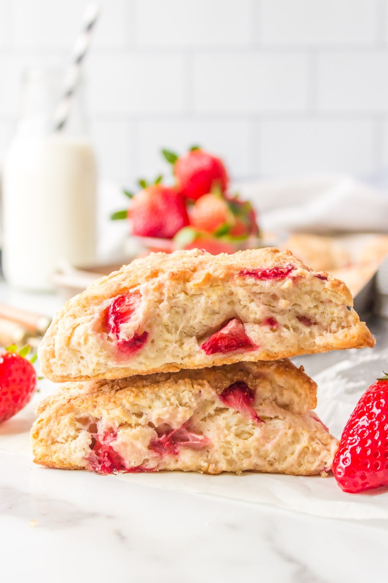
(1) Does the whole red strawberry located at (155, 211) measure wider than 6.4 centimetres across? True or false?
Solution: False.
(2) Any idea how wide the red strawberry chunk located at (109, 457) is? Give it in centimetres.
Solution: 2.0 centimetres.
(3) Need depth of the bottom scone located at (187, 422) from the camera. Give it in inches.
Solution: 13.4 inches.
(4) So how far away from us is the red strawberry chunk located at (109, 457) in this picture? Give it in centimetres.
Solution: 33.8 centimetres.
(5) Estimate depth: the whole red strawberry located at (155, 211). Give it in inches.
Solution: 24.1 inches.
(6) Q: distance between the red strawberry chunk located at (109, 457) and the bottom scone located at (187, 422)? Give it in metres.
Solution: 0.027 metres.
